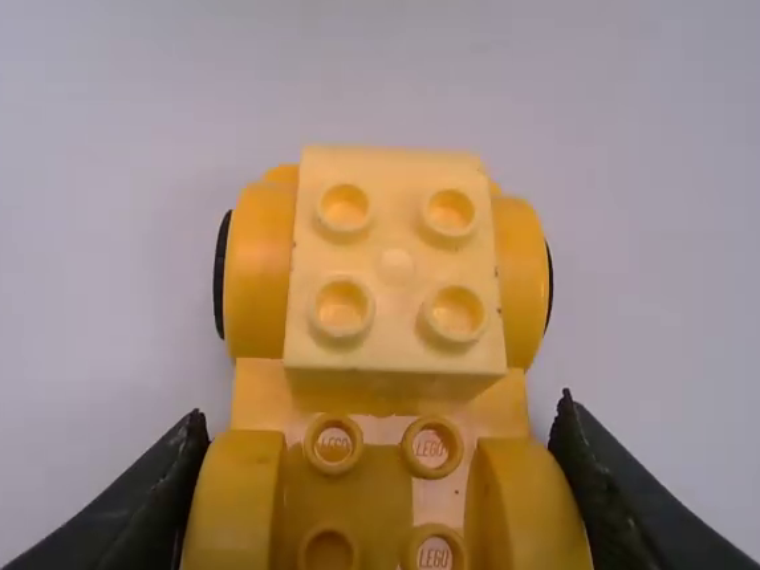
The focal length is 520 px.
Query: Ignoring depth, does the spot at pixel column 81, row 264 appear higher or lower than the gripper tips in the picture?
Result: higher
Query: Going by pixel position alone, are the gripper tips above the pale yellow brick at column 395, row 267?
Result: no
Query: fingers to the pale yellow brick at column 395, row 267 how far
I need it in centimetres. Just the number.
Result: 3.9
